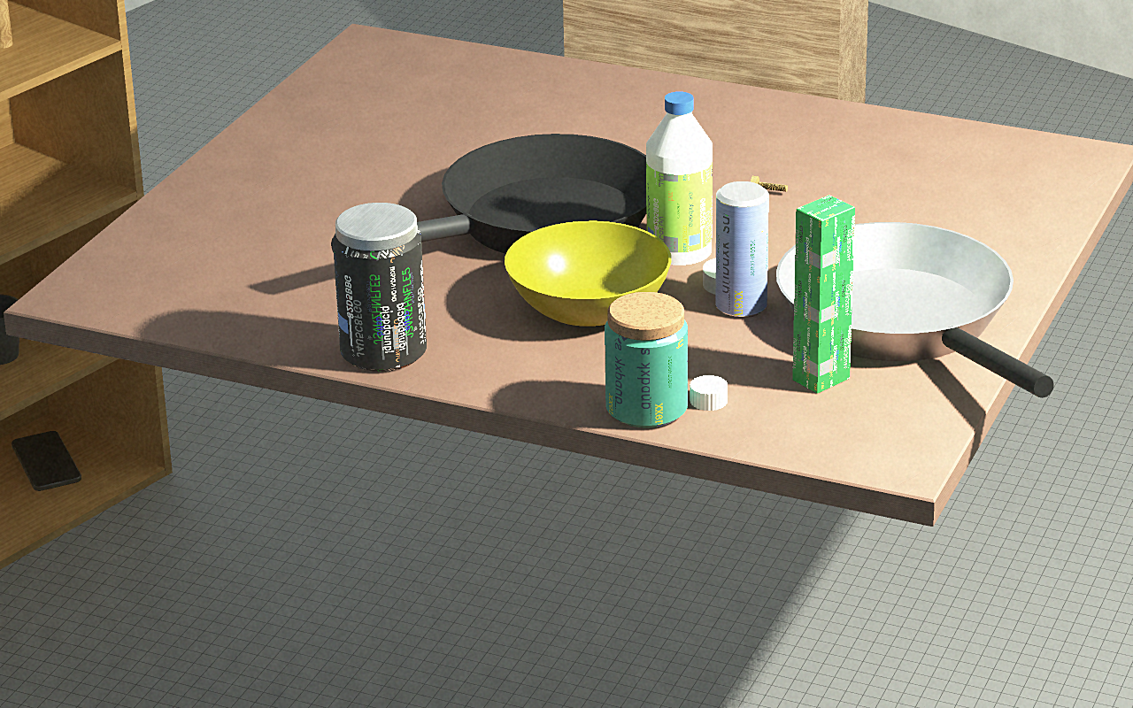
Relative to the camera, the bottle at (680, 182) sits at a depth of 307 cm.
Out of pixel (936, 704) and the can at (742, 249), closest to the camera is the can at (742, 249).
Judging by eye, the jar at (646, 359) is 279 cm from the camera.
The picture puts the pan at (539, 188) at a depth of 328 cm.
